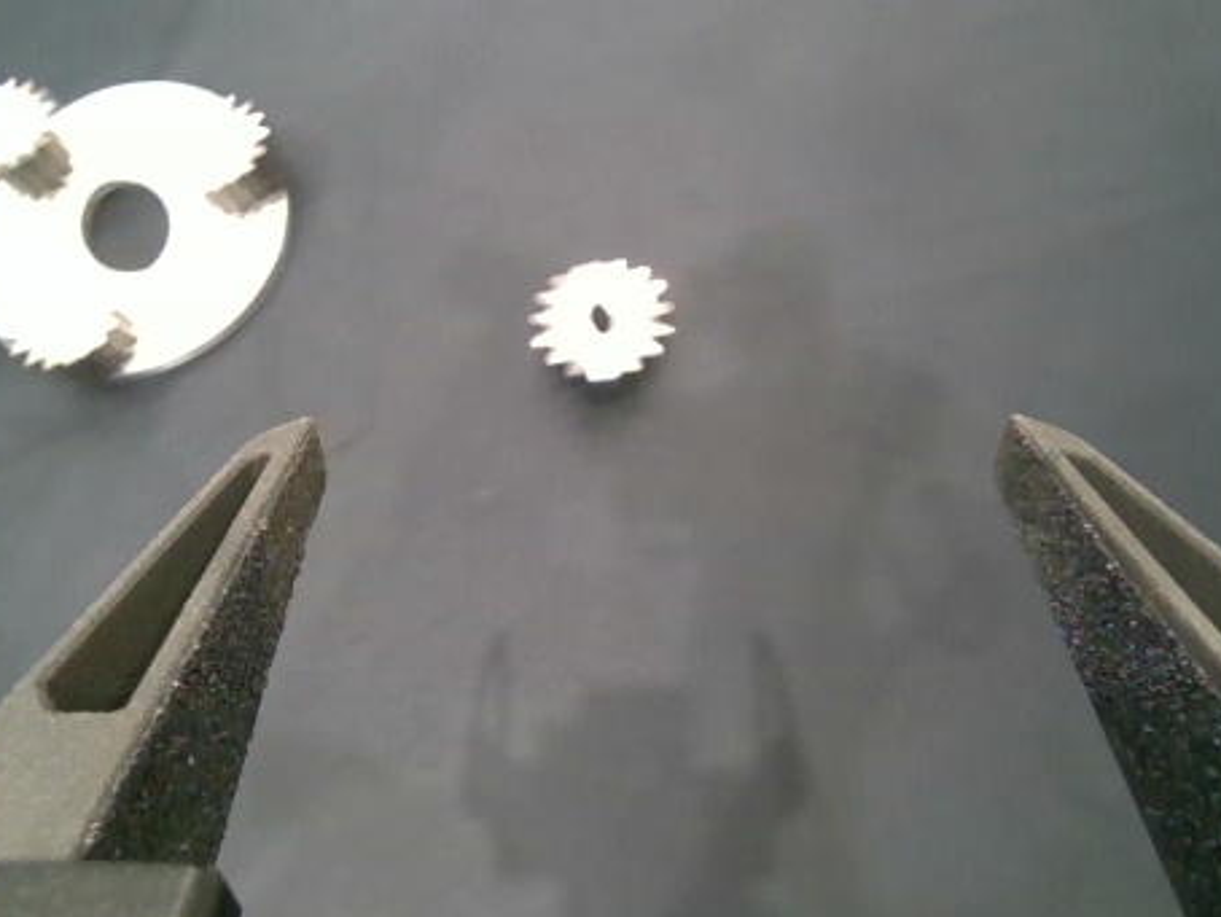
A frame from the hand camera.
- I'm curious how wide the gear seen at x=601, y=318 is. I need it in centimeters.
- About 5.1 cm across.
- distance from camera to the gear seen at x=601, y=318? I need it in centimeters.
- Maybe 36.1 cm.
